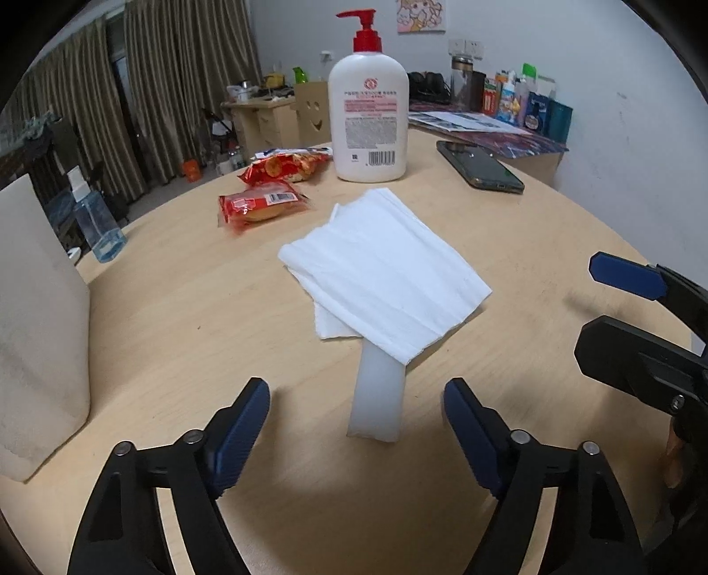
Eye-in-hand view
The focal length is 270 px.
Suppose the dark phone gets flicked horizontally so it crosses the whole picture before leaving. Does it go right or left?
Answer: Left
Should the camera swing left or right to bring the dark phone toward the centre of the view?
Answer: Right
